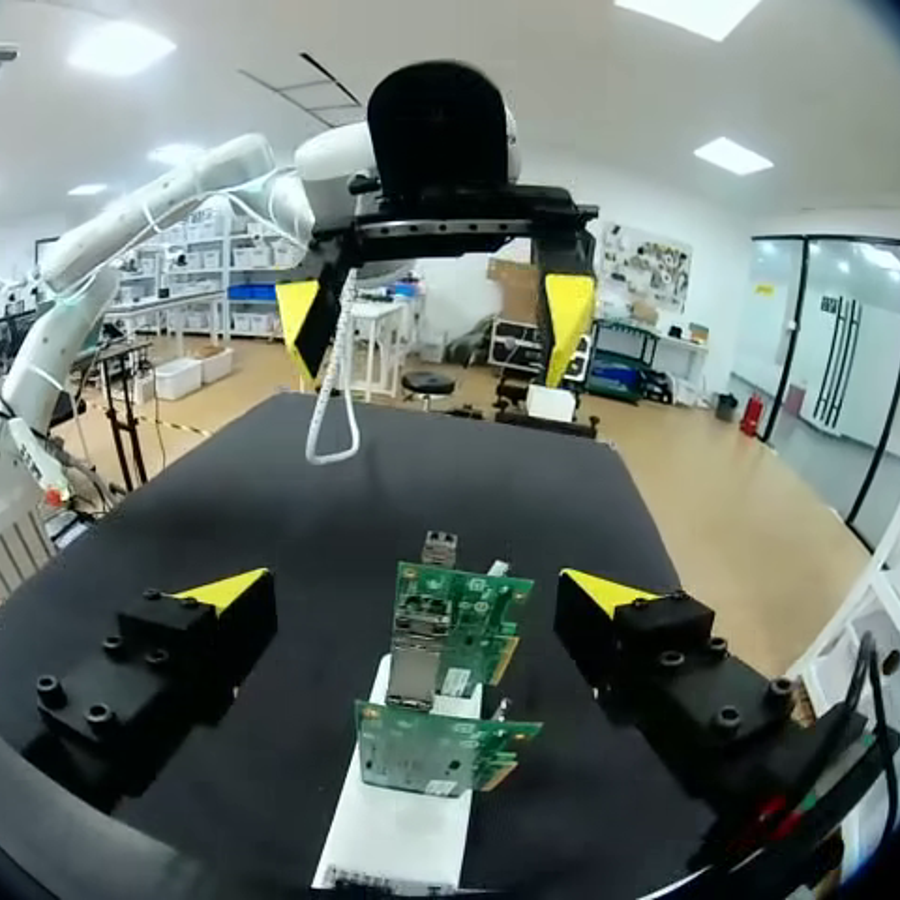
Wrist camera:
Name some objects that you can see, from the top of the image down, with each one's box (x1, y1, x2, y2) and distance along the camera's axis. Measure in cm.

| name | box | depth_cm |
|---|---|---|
| cardboard box | [488, 259, 540, 324] | 363.1 |
| white plastic bin | [201, 347, 234, 384] | 300.0 |
| white plastic bin | [156, 358, 202, 401] | 256.2 |
| black round stool | [401, 371, 456, 411] | 223.4 |
| black trash can | [716, 394, 739, 422] | 355.6 |
| red fire extinguisher | [741, 396, 765, 437] | 320.3 |
| green circuit board | [394, 562, 534, 698] | 19.2 |
| green circuit board | [356, 701, 542, 797] | 12.4 |

